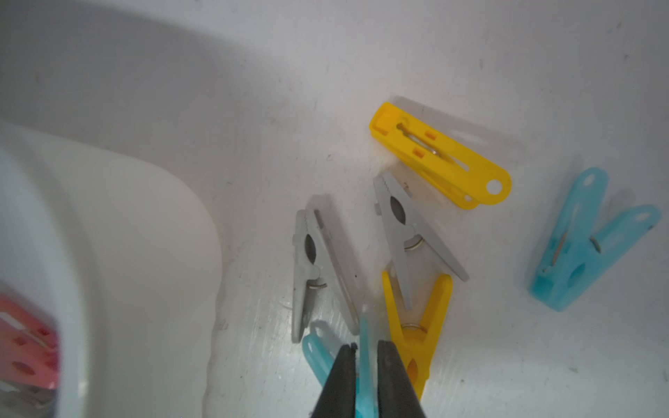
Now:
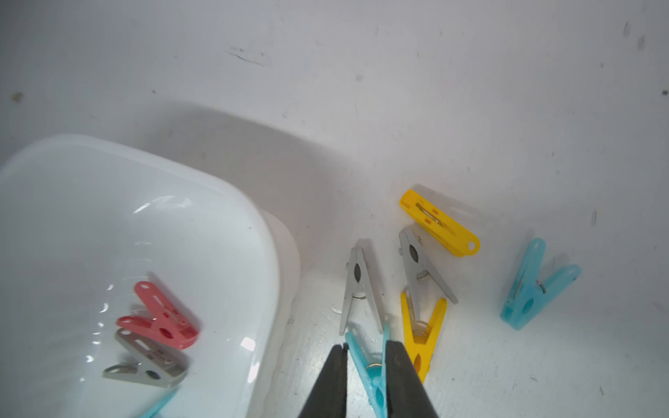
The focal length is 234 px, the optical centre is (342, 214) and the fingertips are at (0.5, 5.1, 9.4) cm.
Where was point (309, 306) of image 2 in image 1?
[247, 303]
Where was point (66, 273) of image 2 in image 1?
out of view
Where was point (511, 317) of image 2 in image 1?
[550, 293]
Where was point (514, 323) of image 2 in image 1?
[555, 301]
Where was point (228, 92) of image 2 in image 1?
out of view
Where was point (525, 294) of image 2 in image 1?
[574, 257]
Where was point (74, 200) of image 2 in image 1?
out of view
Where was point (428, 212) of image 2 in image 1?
[418, 138]
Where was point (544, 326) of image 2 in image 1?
[592, 298]
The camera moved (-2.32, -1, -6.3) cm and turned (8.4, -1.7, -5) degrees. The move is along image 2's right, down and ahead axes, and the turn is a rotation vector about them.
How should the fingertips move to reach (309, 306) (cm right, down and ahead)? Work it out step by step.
Match in image 1: (247, 303)
Lens distortion: small
Without the rotation = (247, 303) rotated by (-8.4, 1.7, 5) degrees = (240, 334)
Shift in x = 240 - 309 = -69 px
Pixels from centre = 240 - 342 = -102 px
Depth = (focal length · move right - pixels from centre · move ahead) / shift = (234 · (-2.32) - (-102) · (-6.3)) / (-69) = (-542.88 - 642.6) / (-69) = -1185.48 / (-69) = 17.2 cm
Right of the camera ≈ -2.4 cm
Down from the camera ≈ 6.3 cm
From the fingertips = (right, down, depth) - fingertips = (-2.4, 6.3, 17.2) - (0.5, 5.1, 9.4) = (-2.9, 1.2, 7.8) cm
Between the fingers? no
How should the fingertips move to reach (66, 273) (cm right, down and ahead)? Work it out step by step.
Match in image 1: out of view, so can't triangulate
Depth ≈ 16.4 cm
Right of the camera ≈ -19.4 cm
Down from the camera ≈ 3.8 cm
From the fingertips = (right, down, depth) - fingertips = (-19.4, 3.8, 16.4) - (0.5, 5.1, 9.4) = (-19.9, -1.3, 7.0) cm
Between the fingers? no
